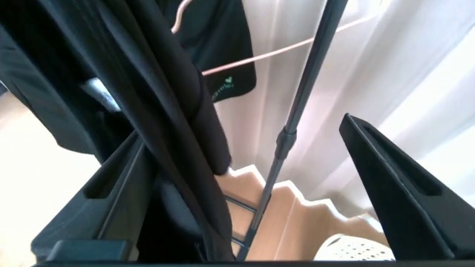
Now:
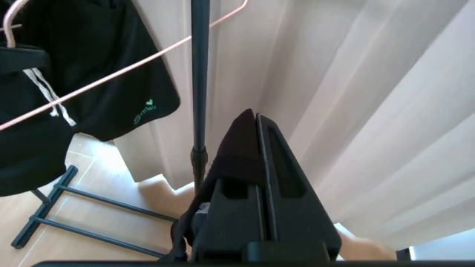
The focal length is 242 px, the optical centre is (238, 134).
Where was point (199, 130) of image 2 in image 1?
[295, 111]
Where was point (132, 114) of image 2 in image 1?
[211, 90]
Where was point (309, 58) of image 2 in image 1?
[420, 44]
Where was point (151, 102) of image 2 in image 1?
[230, 80]
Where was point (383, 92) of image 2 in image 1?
out of view
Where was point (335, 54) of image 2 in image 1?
[459, 39]
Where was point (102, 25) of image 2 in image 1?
out of view
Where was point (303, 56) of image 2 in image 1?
[412, 41]
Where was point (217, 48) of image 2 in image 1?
[313, 27]
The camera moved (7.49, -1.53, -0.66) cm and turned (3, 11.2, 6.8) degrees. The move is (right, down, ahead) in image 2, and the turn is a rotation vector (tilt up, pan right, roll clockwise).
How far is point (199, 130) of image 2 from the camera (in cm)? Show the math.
Same point in image 1: (295, 111)
Lens distortion: small
Without the rotation = (295, 111) rotated by (-3, -11.2, -6.8) degrees = (244, 121)
Shift in x = 244 - 199 = 45 px
Pixels from centre = 244 - 238 = 6 px
Depth = (focal length × move right - pixels from centre × move ahead) / shift = (242 × 7.49 - 6 × (-0.66)) / 45 = (1812.58 - (-3.96)) / 45 = 1816.54 / 45 = 40.4 cm
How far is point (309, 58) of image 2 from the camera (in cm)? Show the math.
Same point in image 1: (420, 44)
Lens distortion: small
Without the rotation = (420, 44) rotated by (-3, -11.2, -6.8) degrees = (343, 51)
Shift in x = 343 - 309 = 34 px
Pixels from centre = 343 - 238 = 105 px
Depth = (focal length × move right - pixels from centre × move ahead) / shift = (242 × 7.49 - 105 × (-0.66)) / 34 = (1812.58 - (-69.3)) / 34 = 1881.88 / 34 = 55.3 cm
